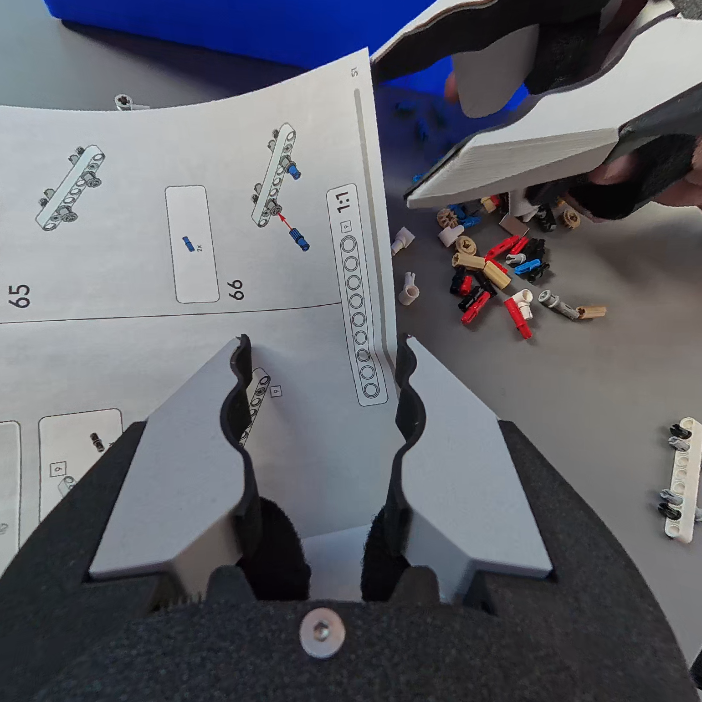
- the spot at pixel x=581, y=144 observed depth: 126 millimetres
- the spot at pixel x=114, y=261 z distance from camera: 144 millimetres
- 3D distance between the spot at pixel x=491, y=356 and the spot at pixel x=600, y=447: 76 millimetres
